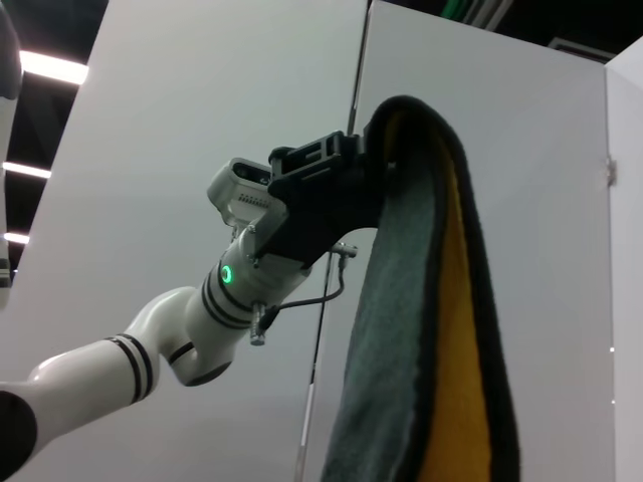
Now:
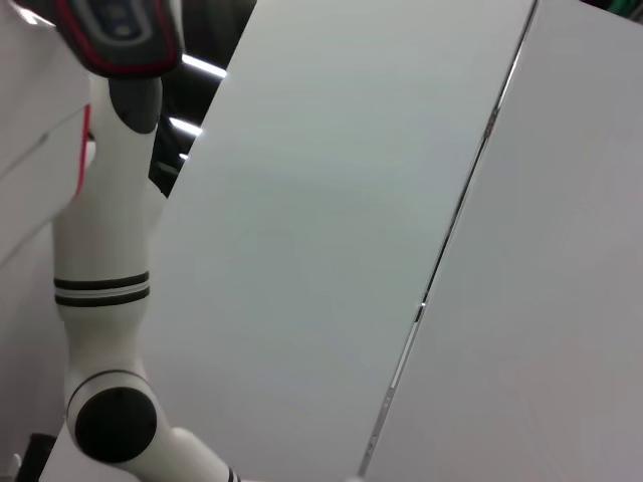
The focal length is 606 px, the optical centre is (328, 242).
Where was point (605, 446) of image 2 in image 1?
[522, 401]
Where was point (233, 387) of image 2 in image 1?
[137, 432]
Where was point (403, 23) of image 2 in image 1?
[250, 43]
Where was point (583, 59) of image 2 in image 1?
[419, 57]
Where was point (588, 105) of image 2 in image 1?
[432, 96]
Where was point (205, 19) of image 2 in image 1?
[25, 125]
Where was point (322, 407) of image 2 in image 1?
[241, 430]
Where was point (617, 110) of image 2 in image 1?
[457, 97]
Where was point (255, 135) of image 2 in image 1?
[117, 164]
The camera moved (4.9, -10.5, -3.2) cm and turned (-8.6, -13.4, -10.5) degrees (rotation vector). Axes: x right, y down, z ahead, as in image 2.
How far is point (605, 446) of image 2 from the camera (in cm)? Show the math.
Match in image 1: (522, 401)
Lens distortion: small
With the camera's turn undone = (522, 401) rotated by (8.6, 13.4, 10.5) degrees = (656, 366)
Disparity in y = 366 - 446 = -80 px
Pixels from centre = 366 - 242 = 124 px
Depth = (focal length * move down - pixels from centre * move ahead) / disparity = (606 * (-10.5) - 124 * (-3.2)) / (-80) = (-6363 - (-396.8)) / (-80) = -5966.2 / (-80) = 74.6 cm
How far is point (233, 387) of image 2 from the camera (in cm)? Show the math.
Match in image 1: (137, 432)
Lens distortion: small
With the camera's turn undone = (137, 432) rotated by (8.6, 13.4, 10.5) degrees = (267, 307)
Disparity in y = 307 - 387 = -80 px
Pixels from centre = 307 - 242 = 65 px
Depth = (focal length * move down - pixels from centre * move ahead) / disparity = (606 * (-10.5) - 65 * (-3.2)) / (-80) = (-6363 - (-208)) / (-80) = -6155 / (-80) = 76.9 cm
